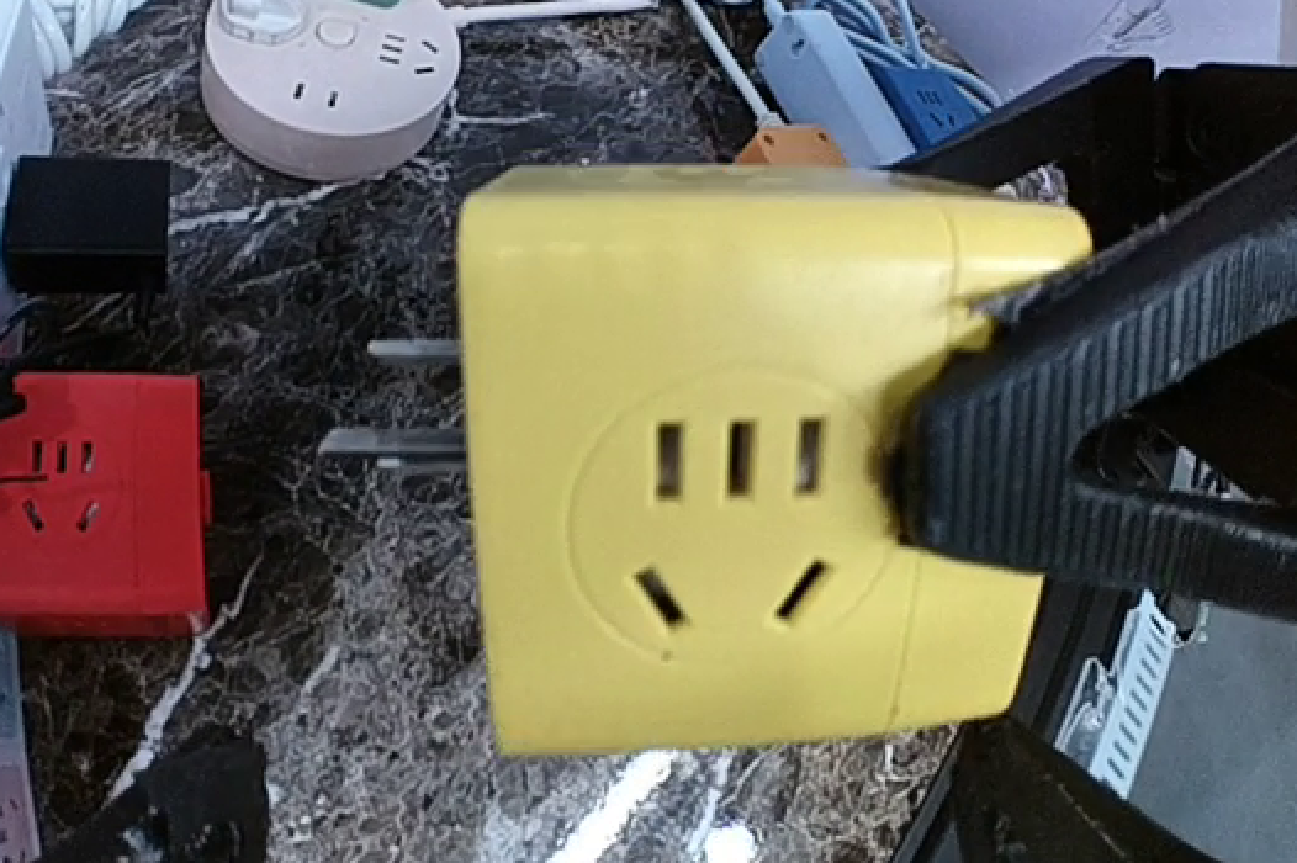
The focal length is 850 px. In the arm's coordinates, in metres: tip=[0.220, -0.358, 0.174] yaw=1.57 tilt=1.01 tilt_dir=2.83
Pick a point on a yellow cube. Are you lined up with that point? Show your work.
Yellow cube: at (699, 479)
Spot straight below the gripper: (623, 782)
Error right in the image ≈ -0.010 m, after correcting for the viewing angle (in raw pixels, the point is right of the landing spot)
Error up in the image ≈ 0.025 m
Image right, in the arm's axes = (cos(yaw), sin(yaw)) = (cos(1.57), sin(1.57)) = (0.001, 1.000)
Image up, in the arm's axes = (-sin(yaw), cos(yaw)) = (-1.000, 0.001)
Move = error right * image right + error up * image up = -0.010 * (0.001, 1.000) + 0.025 * (-1.000, 0.001) = (-0.025, -0.010) m
Target = tip + move = (0.220, -0.358) + (-0.025, -0.010) = (0.195, -0.368) m
Length of the move = sqrt((-0.025)^2 + (-0.010)^2) = 0.027 m
Lined up (within 0.02 m)? 0.027 >= 0.02, so no
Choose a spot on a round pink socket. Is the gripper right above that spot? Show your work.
Round pink socket: at (329, 72)
Spot straight below the gripper: (623, 782)
Error right in the image ≈ -0.051 m
Error up in the image ≈ 0.225 m
Image right, in the arm's axes = (cos(yaw), sin(yaw)) = (cos(1.57), sin(1.57)) = (0.001, 1.000)
Image up, in the arm's axes = (-sin(yaw), cos(yaw)) = (-1.000, 0.001)
Move = error right * image right + error up * image up = -0.051 * (0.001, 1.000) + 0.225 * (-1.000, 0.001) = (-0.225, -0.051) m
Target = tip + move = (0.220, -0.358) + (-0.225, -0.051) = (-0.005, -0.409) m
Length of the move = sqrt((-0.225)^2 + (-0.051)^2) = 0.231 m
Lined up (within 0.02 m)? 0.231 >= 0.02, so no
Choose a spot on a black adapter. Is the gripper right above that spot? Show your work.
Black adapter: at (82, 220)
Spot straight below the gripper: (623, 782)
Error right in the image ≈ -0.111 m
Error up in the image ≈ 0.132 m
Image right, in the arm's axes = (cos(yaw), sin(yaw)) = (cos(1.57), sin(1.57)) = (0.001, 1.000)
Image up, in the arm's axes = (-sin(yaw), cos(yaw)) = (-1.000, 0.001)
Move = error right * image right + error up * image up = -0.111 * (0.001, 1.000) + 0.132 * (-1.000, 0.001) = (-0.132, -0.111) m
Target = tip + move = (0.220, -0.358) + (-0.132, -0.111) = (0.088, -0.469) m
Length of the move = sqrt((-0.132)^2 + (-0.111)^2) = 0.172 m
Lined up (within 0.02 m)? 0.172 >= 0.02, so no
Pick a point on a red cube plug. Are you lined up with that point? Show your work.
Red cube plug: at (82, 504)
Spot straight below the gripper: (623, 782)
Error right in the image ≈ -0.087 m
Error up in the image ≈ 0.051 m
Image right, in the arm's axes = (cos(yaw), sin(yaw)) = (cos(1.57), sin(1.57)) = (0.001, 1.000)
Image up, in the arm's axes = (-sin(yaw), cos(yaw)) = (-1.000, 0.001)
Move = error right * image right + error up * image up = -0.087 * (0.001, 1.000) + 0.051 * (-1.000, 0.001) = (-0.051, -0.087) m
Target = tip + move = (0.220, -0.358) + (-0.051, -0.087) = (0.169, -0.445) m
Length of the move = sqrt((-0.051)^2 + (-0.087)^2) = 0.101 m
Lined up (within 0.02 m)? 0.101 >= 0.02, so no
